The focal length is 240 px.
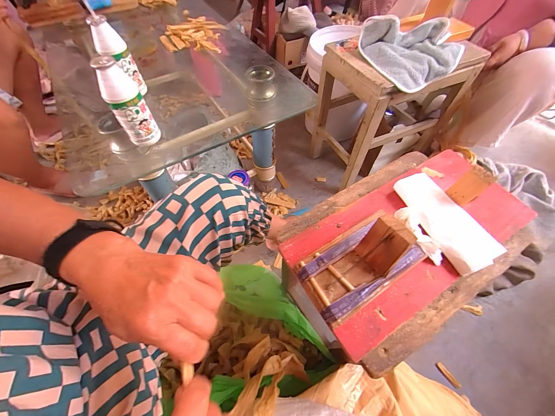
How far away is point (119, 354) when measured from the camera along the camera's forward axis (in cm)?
28.9

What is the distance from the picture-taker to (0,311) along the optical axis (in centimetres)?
20.5

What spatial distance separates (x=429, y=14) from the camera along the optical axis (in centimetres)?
64.2

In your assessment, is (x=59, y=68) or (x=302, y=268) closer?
(x=302, y=268)

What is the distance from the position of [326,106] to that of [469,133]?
46.0 cm

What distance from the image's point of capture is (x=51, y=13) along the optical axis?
69.5 cm

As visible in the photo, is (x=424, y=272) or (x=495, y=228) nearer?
(x=424, y=272)

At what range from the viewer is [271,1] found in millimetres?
1033

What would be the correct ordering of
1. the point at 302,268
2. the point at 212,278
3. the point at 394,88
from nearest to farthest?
the point at 212,278 → the point at 302,268 → the point at 394,88

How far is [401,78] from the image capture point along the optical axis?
0.556 m

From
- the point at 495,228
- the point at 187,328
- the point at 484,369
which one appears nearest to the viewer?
the point at 187,328

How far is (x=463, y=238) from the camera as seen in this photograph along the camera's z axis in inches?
13.07

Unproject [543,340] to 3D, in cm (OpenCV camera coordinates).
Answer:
(74.0, 36.8, 66.0)

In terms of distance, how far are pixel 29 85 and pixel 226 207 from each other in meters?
1.209

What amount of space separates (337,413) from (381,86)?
625mm

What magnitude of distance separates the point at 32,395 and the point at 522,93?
1.027 meters

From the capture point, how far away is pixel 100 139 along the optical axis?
1.004 metres

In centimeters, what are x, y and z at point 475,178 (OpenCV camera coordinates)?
(27.3, -4.0, 32.7)

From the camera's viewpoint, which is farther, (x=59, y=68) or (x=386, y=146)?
(x=59, y=68)

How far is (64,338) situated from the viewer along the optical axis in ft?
0.824

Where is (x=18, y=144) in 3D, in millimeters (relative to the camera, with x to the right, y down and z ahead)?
(-691, -169, 633)

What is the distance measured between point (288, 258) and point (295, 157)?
0.741 m

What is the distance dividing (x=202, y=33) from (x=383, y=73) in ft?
1.644
